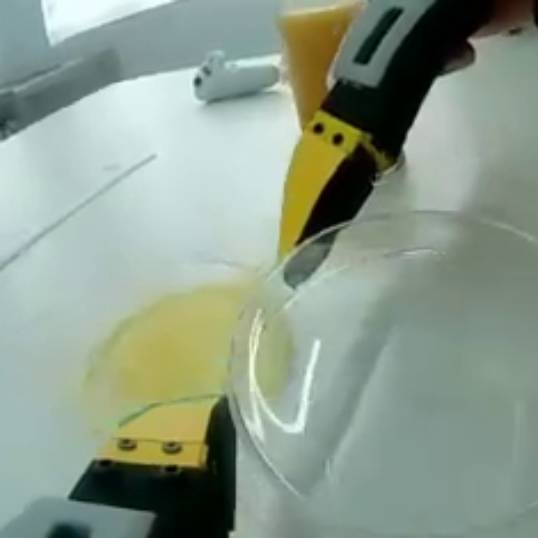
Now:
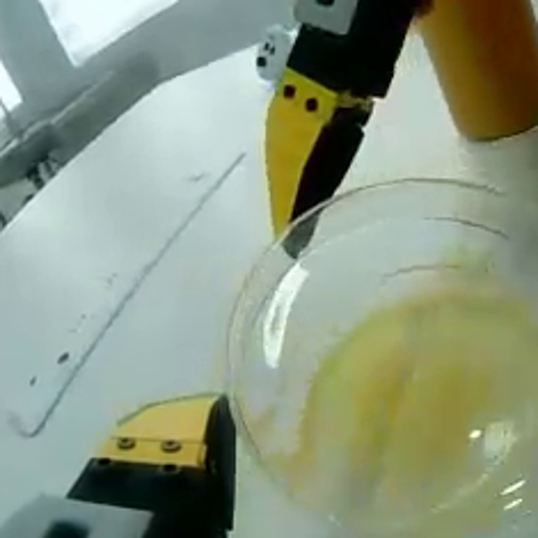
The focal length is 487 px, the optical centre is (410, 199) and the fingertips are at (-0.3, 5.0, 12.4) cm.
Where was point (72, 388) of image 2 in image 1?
out of view
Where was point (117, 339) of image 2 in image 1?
[12, 275]
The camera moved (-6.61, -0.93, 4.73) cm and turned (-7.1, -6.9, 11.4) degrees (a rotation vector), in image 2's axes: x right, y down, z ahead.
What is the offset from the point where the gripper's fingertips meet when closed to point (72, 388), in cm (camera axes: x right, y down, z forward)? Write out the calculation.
Match in image 1: out of view, so can't triangulate
Depth by eye ≈ 22.7 cm
Right of the camera ≈ -20.6 cm
Down from the camera ≈ 11.5 cm
Offset = (right, down, depth) - fingertips = (-20.6, 11.5, 22.7) - (-0.3, 5.0, 12.4) = (-20.3, 6.5, 10.3) cm
Between the fingers? no
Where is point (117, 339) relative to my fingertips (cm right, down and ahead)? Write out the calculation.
Match in image 1: (12, 275)
Lens distortion: too large to triangulate
Depth by eye ≈ 24.9 cm
Right of the camera ≈ -17.8 cm
Down from the camera ≈ 8.6 cm
Offset = (right, down, depth) - fingertips = (-17.8, 8.6, 24.9) - (-0.3, 5.0, 12.4) = (-17.5, 3.6, 12.5) cm
Between the fingers? no
